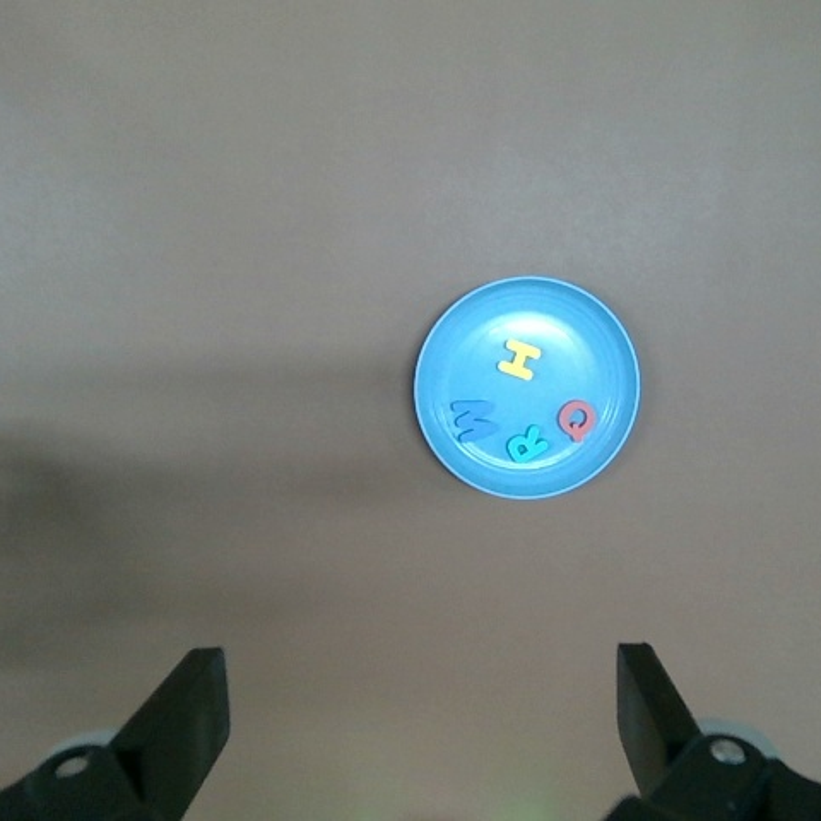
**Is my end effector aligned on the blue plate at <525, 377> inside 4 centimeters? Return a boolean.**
false

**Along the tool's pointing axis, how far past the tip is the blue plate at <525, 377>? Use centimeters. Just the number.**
44

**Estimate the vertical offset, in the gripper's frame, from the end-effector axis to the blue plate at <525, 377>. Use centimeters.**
up: 4

